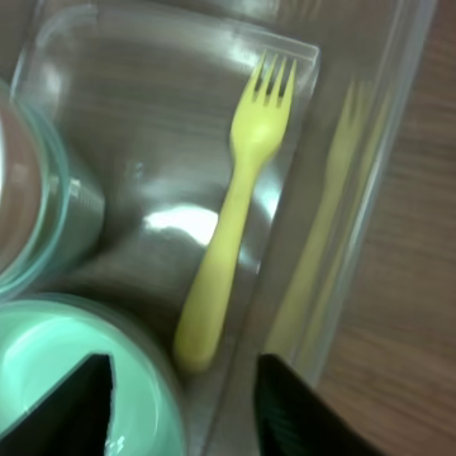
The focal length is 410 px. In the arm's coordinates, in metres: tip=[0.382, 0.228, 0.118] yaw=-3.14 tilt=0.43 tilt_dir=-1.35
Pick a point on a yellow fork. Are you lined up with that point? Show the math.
Yellow fork: at (262, 109)
Where the gripper would land: (199, 291)
Gap right in the image ≈ 0.031 m
Gap up in the image ≈ 0.091 m
Image right, in the arm's axes = (cos(yaw), sin(yaw)) = (cos(-3.14), sin(-3.14)) = (-1.000, -0.002)
Image up, in the arm's axes = (-sin(yaw), cos(yaw)) = (0.002, -1.000)
Move = gap right × image right + gap up × image up = 0.031 × (-1.000, -0.002) + 0.091 × (0.002, -1.000) = (-0.031, -0.091) m
New position = tip + move = (0.382, 0.228) + (-0.031, -0.091) = (0.351, 0.137) m
Length of the move = √((-0.031)² + (-0.091)²) = 0.096 m
Lined up (within 0.02 m)? 0.096 ≥ 0.02, so no
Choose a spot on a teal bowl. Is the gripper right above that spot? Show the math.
Teal bowl: at (9, 350)
Where the gripper would land: (199, 291)
Gap right in the image ≈ -0.094 m
Gap up in the image ≈ -0.029 m
Image right, in the arm's axes = (cos(yaw), sin(yaw)) = (cos(-3.14), sin(-3.14)) = (-1.000, -0.002)
Image up, in the arm's axes = (-sin(yaw), cos(yaw)) = (0.002, -1.000)
Move = gap right × image right + gap up × image up = -0.094 × (-1.000, -0.002) + (-0.029) × (0.002, -1.000) = (0.094, 0.029) m
New position = tip + move = (0.382, 0.228) + (0.094, 0.029) = (0.476, 0.257) m
Length of the move = √(0.094² + 0.029²) = 0.098 m
Lined up (within 0.02 m)? 0.098 ≥ 0.02, so no
